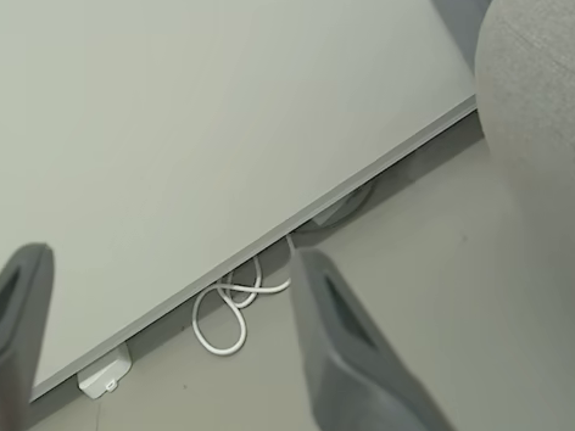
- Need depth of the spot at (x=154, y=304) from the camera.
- 34.6 inches
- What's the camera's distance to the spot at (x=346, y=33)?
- 28.6 inches
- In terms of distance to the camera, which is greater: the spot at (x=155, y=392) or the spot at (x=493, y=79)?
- the spot at (x=155, y=392)
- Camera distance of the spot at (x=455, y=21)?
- 29.5 inches
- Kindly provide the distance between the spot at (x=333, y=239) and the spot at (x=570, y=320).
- 13.5 inches
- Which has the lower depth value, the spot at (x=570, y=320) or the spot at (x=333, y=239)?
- the spot at (x=570, y=320)
